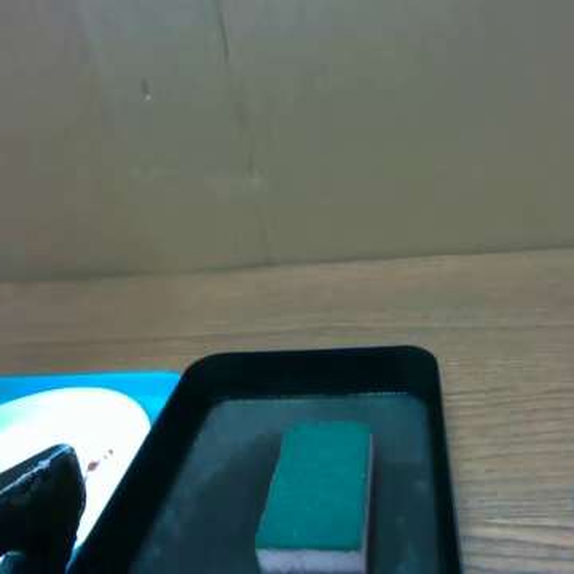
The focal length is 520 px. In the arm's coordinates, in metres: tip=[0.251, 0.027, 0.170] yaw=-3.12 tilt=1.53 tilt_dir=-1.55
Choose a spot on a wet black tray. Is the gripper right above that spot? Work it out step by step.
Wet black tray: at (177, 523)
Spot straight below the gripper: below the image
Offset right in the image ≈ -0.115 m
Offset up in the image ≈ 0.146 m
Image right, in the arm's axes = (cos(yaw), sin(yaw)) = (cos(-3.12), sin(-3.12)) = (-1.000, -0.022)
Image up, in the arm's axes = (-sin(yaw), cos(yaw)) = (0.022, -1.000)
Move = offset right * image right + offset up * image up = -0.115 * (-1.000, -0.022) + 0.146 * (0.022, -1.000) = (0.118, -0.143) m
New position = tip + move = (0.251, 0.027) + (0.118, -0.143) = (0.369, -0.116) m
Distance to move = sqrt(0.118^2 + (-0.143)^2) = 0.185 m
Lined up (within 0.02 m)? 0.185 >= 0.02, so no
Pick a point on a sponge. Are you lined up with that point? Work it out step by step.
Sponge: at (311, 528)
Spot straight below the gripper: below the image
Offset right in the image ≈ -0.028 m
Offset up in the image ≈ 0.110 m
Image right, in the arm's axes = (cos(yaw), sin(yaw)) = (cos(-3.12), sin(-3.12)) = (-1.000, -0.022)
Image up, in the arm's axes = (-sin(yaw), cos(yaw)) = (0.022, -1.000)
Move = offset right * image right + offset up * image up = -0.028 * (-1.000, -0.022) + 0.110 * (0.022, -1.000) = (0.030, -0.109) m
New position = tip + move = (0.251, 0.027) + (0.030, -0.109) = (0.281, -0.082) m
Distance to move = sqrt(0.030^2 + (-0.109)^2) = 0.113 m
Lined up (within 0.02 m)? 0.113 >= 0.02, so no
